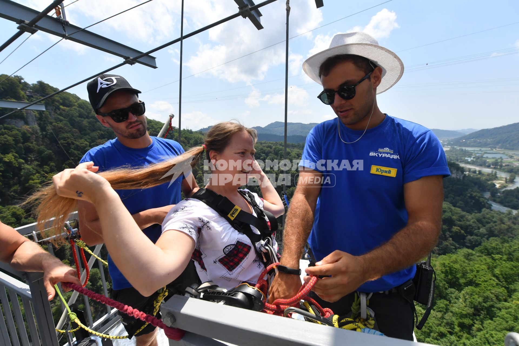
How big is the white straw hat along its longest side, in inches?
14.0 in
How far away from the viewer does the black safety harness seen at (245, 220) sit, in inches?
38.7 in
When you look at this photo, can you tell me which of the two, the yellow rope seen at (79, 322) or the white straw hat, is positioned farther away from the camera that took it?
The white straw hat
